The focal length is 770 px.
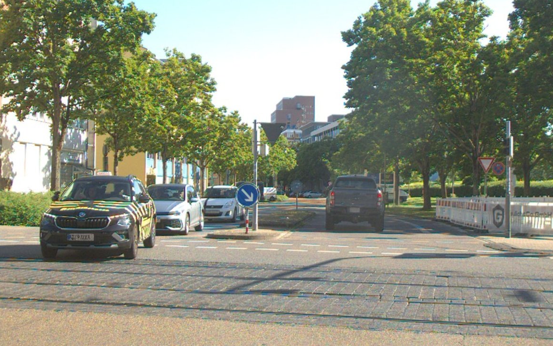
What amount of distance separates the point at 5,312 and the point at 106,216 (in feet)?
18.4

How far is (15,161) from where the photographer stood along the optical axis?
4726 centimetres

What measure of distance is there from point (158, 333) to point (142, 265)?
19.9ft

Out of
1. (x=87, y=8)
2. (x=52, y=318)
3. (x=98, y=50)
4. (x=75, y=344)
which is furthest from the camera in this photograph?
(x=98, y=50)

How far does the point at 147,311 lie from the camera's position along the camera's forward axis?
27.3ft

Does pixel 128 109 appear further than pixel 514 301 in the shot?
Yes

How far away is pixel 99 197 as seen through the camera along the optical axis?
1588 centimetres

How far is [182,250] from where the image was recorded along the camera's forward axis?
54.3 feet

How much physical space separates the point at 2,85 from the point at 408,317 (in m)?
27.8

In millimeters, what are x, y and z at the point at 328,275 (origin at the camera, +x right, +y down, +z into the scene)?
(807, 1511, 11908)

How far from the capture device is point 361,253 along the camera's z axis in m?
16.7

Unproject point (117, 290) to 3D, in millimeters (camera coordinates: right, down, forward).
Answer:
(-2043, 1442, 9884)

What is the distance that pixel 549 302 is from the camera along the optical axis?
928 cm

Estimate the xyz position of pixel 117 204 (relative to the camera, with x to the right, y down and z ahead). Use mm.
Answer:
(-3003, 561, 14481)

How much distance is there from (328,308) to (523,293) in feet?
10.1

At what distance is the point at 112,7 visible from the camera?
34273 millimetres

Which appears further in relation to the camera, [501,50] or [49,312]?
[501,50]

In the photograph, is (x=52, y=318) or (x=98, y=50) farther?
(x=98, y=50)

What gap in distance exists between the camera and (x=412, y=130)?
4953 cm

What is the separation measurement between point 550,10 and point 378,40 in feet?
34.2

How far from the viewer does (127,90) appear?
37.3 metres

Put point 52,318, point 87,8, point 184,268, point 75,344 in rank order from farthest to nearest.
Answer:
point 87,8
point 184,268
point 52,318
point 75,344

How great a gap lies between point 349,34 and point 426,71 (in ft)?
32.7
